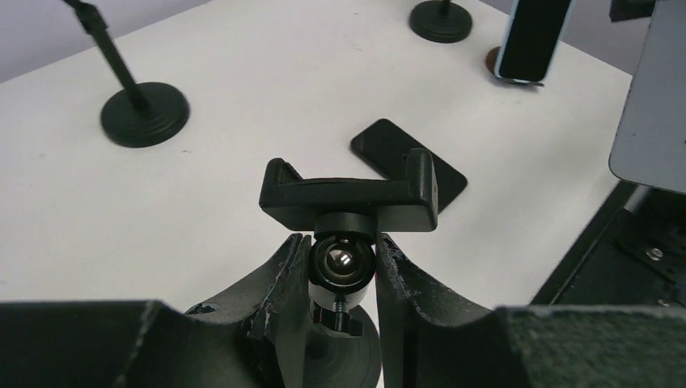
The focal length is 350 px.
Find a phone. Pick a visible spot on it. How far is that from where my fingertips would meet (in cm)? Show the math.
Where the fingertips would meet: pixel (344, 245), depth ≈ 14.9 cm
Phone: pixel (539, 16), depth ≈ 47.6 cm
Forward = object depth − fingertip depth = 47.6 − 14.9 = 32.7 cm
Right of the fingertips ≈ 26.6 cm
Down from the fingertips ≈ -27.6 cm
Straight-line distance = √(forward² + right² + down²) = √(32.7² + 26.6² + (-27.6)²) = 50.4 cm
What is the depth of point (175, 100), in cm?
48.2
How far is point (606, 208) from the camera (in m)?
0.425
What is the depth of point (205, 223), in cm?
39.6
